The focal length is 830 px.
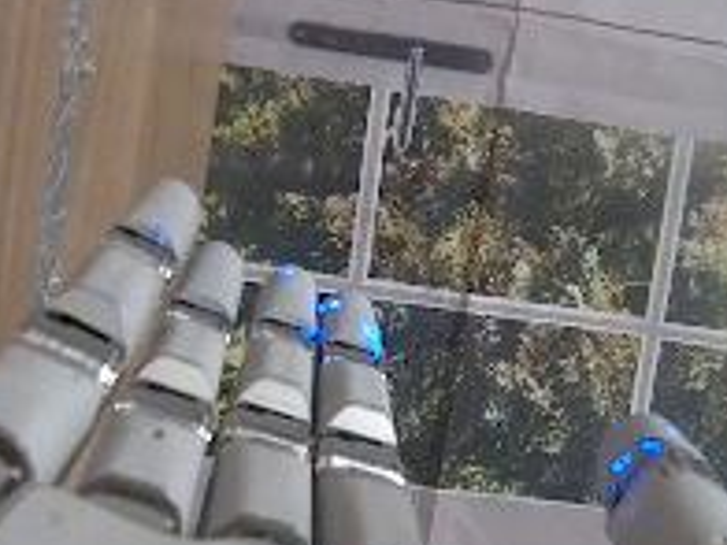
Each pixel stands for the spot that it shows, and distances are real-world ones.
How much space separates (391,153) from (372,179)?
0.019 meters

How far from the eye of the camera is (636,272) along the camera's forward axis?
53.7 cm

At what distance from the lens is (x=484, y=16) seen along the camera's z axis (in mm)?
526

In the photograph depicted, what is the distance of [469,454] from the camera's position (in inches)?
21.13

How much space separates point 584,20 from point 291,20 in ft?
0.596

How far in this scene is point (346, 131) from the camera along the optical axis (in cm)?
52.7

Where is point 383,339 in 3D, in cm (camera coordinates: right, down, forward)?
(1.4, 4.1, 53.2)

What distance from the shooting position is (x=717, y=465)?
0.546m

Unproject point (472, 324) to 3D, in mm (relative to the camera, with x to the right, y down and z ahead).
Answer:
(71, 33, 534)

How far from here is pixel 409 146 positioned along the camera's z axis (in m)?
0.528

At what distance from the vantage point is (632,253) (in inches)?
21.11

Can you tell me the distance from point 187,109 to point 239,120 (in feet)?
0.296

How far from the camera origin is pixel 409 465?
536mm

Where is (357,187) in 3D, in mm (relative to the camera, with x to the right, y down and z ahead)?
(-3, -48, 529)

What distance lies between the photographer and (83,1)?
0.268 m
